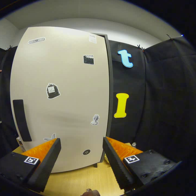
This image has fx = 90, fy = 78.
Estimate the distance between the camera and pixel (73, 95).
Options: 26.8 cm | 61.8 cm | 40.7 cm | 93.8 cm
26.8 cm

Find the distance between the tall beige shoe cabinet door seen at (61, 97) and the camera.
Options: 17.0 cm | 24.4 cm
24.4 cm

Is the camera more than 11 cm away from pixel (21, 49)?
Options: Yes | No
Yes

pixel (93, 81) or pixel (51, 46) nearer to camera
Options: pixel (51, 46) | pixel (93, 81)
pixel (51, 46)

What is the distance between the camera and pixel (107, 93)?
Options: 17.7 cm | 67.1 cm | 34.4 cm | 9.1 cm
34.4 cm

